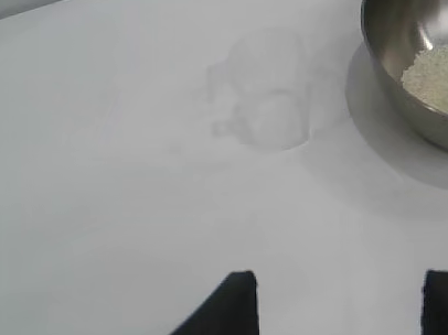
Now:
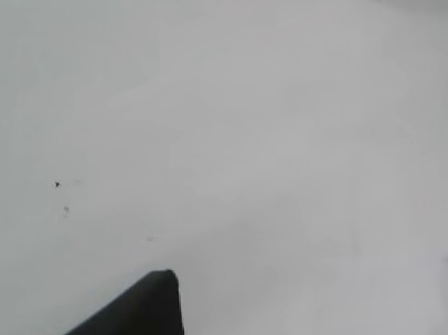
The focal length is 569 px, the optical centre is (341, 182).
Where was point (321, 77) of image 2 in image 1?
[296, 283]
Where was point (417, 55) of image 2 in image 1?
[386, 264]
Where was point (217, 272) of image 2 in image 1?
out of view
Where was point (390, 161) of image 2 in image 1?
out of view
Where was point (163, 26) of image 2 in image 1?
[149, 224]
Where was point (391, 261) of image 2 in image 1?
out of view
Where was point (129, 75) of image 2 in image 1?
[112, 273]
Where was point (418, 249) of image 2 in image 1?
out of view
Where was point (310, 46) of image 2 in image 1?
[287, 250]
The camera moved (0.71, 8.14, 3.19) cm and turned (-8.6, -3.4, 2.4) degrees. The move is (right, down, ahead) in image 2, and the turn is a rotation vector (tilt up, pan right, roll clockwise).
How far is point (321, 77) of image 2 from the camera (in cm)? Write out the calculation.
In image 1: (296, 283)
Lens distortion: small
With the camera's turn undone = (296, 283) rotated by (8.6, 3.4, -2.4) degrees = (333, 197)
Parallax in y = 197 - 77 = 120 px
Pixels from centre = 197 - 182 = 15 px
Depth = (focal length * move down - pixels from centre * move ahead) / parallax = (569 * 8.14 - 15 * 3.19) / 120 = (4631.66 - 47.85) / 120 = 4583.81 / 120 = 38.2 cm
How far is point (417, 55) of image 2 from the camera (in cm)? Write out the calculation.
In image 1: (386, 264)
Lens distortion: small
With the camera's turn undone = (386, 264) rotated by (8.6, 3.4, -2.4) degrees = (421, 176)
Parallax in y = 176 - 55 = 121 px
Pixels from centre = 176 - 182 = -6 px
Depth = (focal length * move down - pixels from centre * move ahead) / parallax = (569 * 8.14 - (-6) * 3.19) / 121 = (4631.66 - (-19.14)) / 121 = 4650.8 / 121 = 38.4 cm
